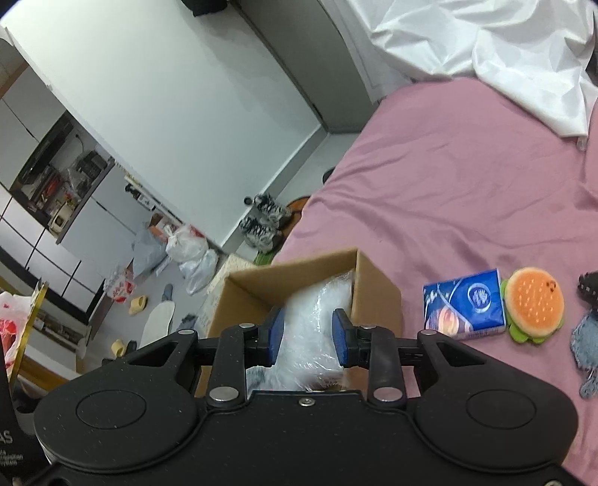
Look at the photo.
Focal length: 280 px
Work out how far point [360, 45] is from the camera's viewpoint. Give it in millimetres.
565 millimetres
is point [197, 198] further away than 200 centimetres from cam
no
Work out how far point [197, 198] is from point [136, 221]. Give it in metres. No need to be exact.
1.21 metres
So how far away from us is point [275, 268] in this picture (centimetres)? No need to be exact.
25 centimetres
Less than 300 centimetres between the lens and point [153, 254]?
yes
